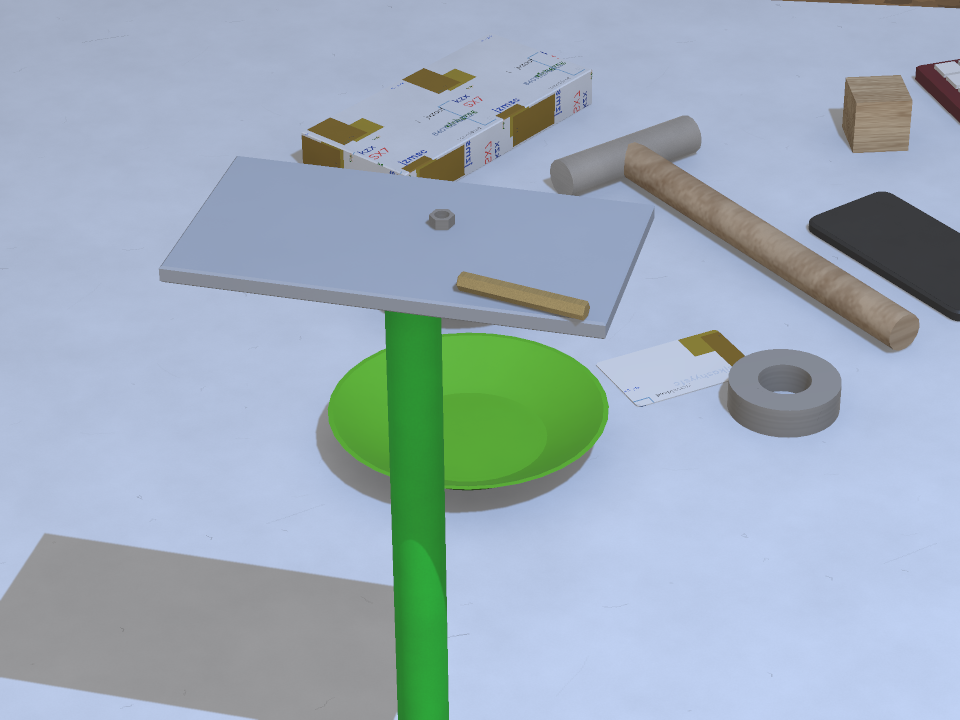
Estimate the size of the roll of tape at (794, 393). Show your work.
Physical span: about 6.5 cm
Endpoints: (728, 390), (840, 396)
Apparent span = sqrt((840 - 728)^2 + (396 - 390)^2) = 112 px
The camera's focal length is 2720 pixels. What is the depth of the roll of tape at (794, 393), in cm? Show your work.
Distance = focal length * physical span / apparent span = 2720 * 6.5 / 112 = 157.9 cm
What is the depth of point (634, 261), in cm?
115.4
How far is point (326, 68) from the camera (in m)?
1.999
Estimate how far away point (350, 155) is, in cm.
183.3
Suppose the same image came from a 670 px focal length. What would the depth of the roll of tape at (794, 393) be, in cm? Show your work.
Distance = focal length * physical span / apparent span = 670 * 6.5 / 112 = 38.9 cm
